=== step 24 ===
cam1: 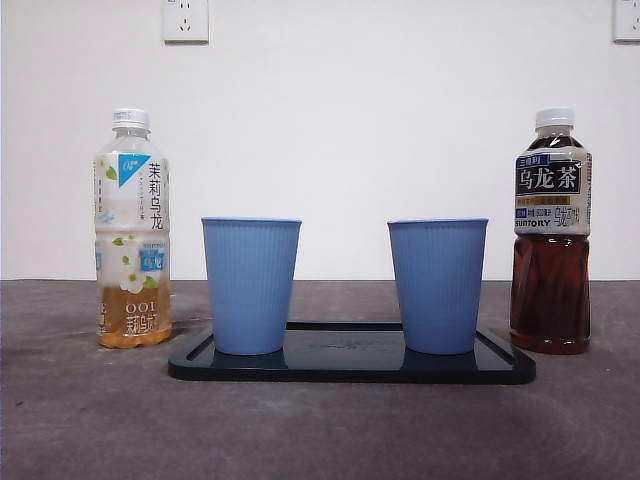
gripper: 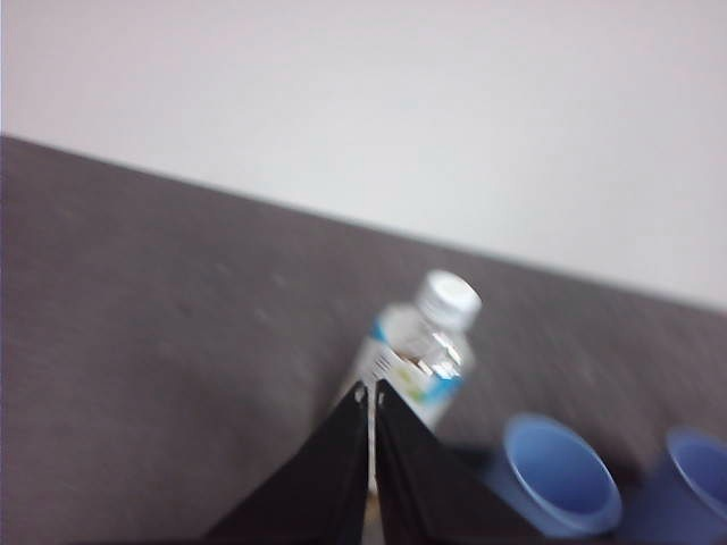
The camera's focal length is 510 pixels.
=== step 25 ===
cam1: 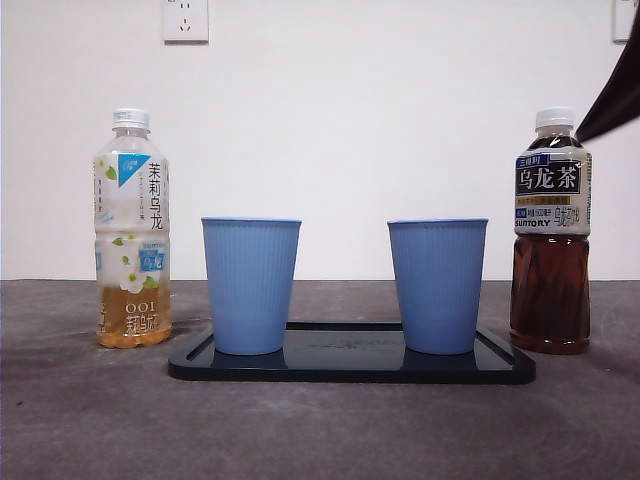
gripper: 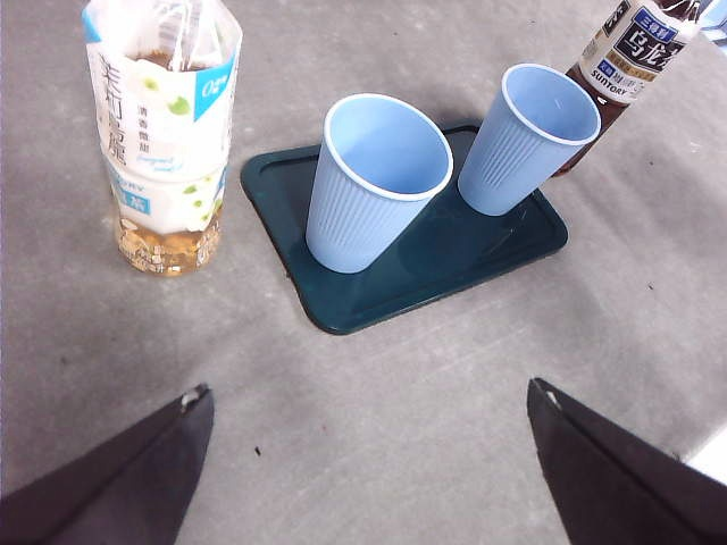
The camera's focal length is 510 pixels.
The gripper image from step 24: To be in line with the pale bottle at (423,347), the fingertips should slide 3 cm to the right.
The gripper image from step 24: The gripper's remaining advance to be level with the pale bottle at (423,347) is 17 cm.
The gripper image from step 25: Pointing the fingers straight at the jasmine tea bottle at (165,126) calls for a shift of 9 cm to the left and 5 cm up.
